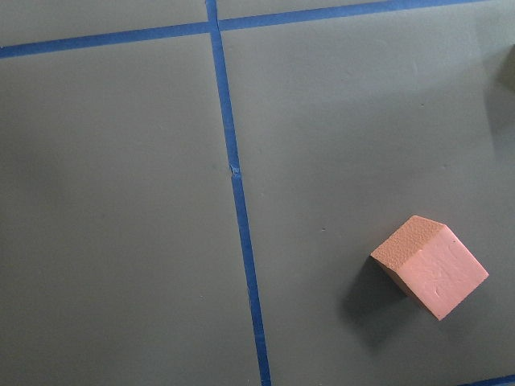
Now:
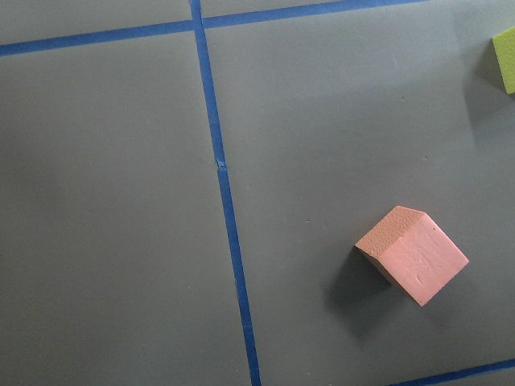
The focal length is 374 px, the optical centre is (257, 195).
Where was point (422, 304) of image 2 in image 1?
[440, 318]
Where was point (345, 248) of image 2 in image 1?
[360, 257]
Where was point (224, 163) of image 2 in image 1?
[238, 170]
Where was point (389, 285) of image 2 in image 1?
[405, 297]
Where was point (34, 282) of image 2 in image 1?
[43, 288]
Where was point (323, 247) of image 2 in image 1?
[337, 256]
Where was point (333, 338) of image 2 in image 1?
[346, 348]
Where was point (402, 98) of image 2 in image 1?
[422, 105]
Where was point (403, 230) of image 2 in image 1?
[422, 242]
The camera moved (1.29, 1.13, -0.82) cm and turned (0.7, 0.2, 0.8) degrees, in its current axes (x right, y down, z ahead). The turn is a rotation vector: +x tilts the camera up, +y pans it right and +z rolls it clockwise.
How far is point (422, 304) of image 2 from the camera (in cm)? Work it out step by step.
Same point in image 1: (440, 318)
Lens distortion: small
Corrected for the turn = (440, 318) rotated by (-0.7, -0.2, -0.8) degrees = (441, 320)
Disparity in x = 441 - 422 = 19 px
Pixels from centre = 441 - 257 = 184 px
Depth = (focal length * move right - pixels from centre * move ahead) / disparity = (374 * 1.29 - 184 * (-0.82)) / 19 = (482.46 - (-150.88)) / 19 = 633.34 / 19 = 33.3 cm
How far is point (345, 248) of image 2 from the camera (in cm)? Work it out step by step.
Same point in image 1: (360, 257)
Lens distortion: small
Corrected for the turn = (360, 257) rotated by (-0.7, -0.2, -0.8) degrees = (360, 260)
Disparity in x = 360 - 345 = 15 px
Pixels from centre = 360 - 257 = 103 px
Depth = (focal length * move right - pixels from centre * move ahead) / disparity = (374 * 1.29 - 103 * (-0.82)) / 15 = (482.46 - (-84.46)) / 15 = 566.92 / 15 = 37.8 cm
